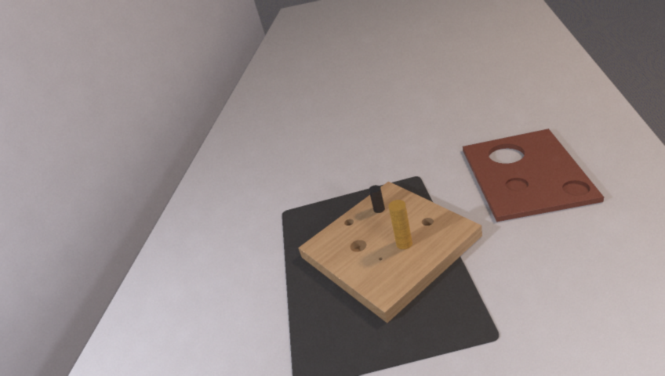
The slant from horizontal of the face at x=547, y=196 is 0°.
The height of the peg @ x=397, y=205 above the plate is 7 cm.
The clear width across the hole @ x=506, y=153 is 5 cm.
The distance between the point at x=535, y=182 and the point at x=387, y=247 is 24 cm.
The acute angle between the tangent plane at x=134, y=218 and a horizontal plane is 90°.
